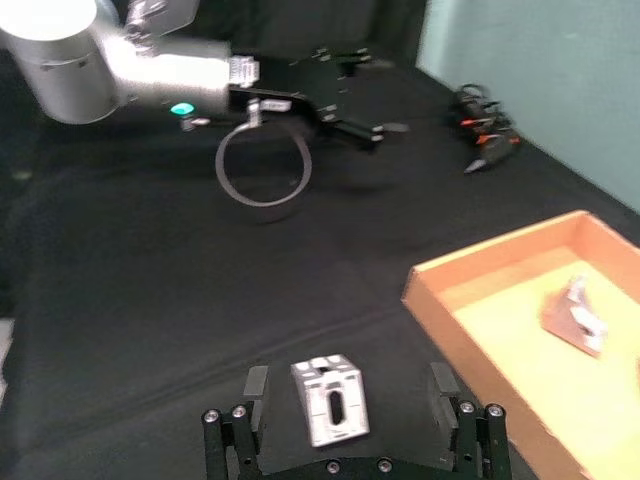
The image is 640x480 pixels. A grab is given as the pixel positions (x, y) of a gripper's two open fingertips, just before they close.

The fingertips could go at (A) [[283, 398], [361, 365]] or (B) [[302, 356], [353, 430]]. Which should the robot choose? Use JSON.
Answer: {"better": "A", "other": "slips"}

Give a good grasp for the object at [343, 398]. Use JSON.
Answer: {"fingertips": [[284, 405], [368, 384]]}

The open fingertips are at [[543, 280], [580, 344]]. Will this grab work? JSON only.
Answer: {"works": false, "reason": "slips"}

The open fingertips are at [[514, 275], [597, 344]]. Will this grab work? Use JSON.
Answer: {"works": false, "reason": "slips"}

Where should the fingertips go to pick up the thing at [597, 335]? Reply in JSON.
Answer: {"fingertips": [[550, 341], [563, 281]]}

